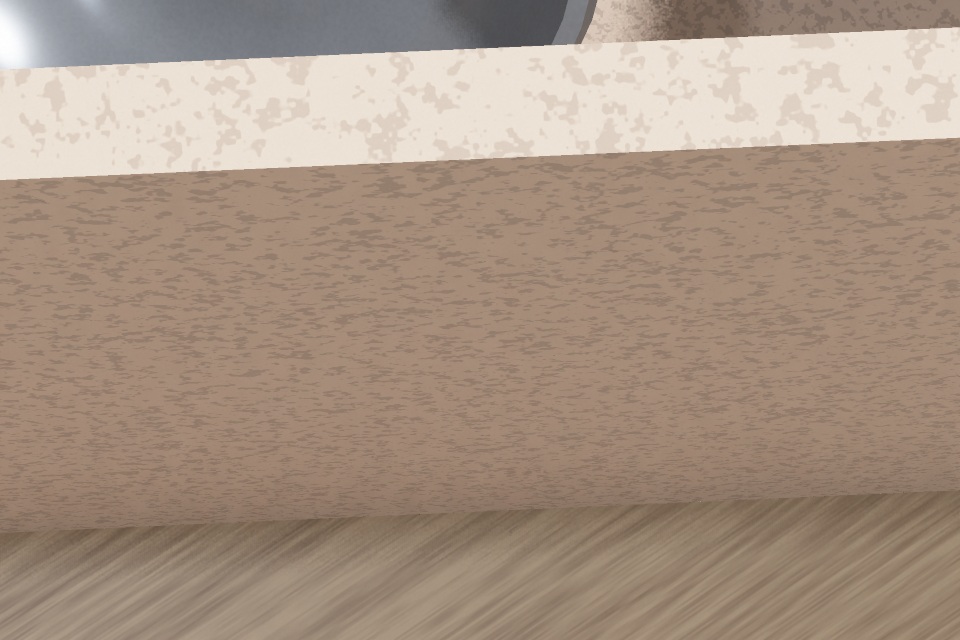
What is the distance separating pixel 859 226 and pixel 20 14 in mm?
199

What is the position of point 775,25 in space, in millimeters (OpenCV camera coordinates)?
(55, -55, 438)

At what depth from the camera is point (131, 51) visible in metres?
0.393

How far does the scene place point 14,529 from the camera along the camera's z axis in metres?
0.418

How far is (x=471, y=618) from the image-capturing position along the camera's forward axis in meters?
0.417

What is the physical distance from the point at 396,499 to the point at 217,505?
3.1 cm

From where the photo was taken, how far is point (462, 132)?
207 mm

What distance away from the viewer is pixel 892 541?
1.377 feet

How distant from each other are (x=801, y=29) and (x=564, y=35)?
0.124 meters

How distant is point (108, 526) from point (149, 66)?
222 mm

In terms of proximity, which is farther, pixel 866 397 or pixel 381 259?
pixel 866 397

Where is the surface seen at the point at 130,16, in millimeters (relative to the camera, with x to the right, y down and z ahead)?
(-59, -51, 393)

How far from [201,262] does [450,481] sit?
15.3 cm

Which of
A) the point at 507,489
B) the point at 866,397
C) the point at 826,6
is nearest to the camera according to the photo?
the point at 866,397

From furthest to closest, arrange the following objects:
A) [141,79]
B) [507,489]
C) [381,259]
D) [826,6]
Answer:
[826,6] → [507,489] → [381,259] → [141,79]

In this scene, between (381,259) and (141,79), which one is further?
(381,259)

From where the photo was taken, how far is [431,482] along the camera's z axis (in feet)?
1.266

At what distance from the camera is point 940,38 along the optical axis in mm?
209

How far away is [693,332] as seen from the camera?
11.07 inches

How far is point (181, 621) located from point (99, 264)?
0.190 metres

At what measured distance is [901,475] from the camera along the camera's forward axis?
40.1 centimetres

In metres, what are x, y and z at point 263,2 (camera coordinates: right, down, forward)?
(-0.036, -0.052, 0.384)

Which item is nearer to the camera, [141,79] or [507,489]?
[141,79]
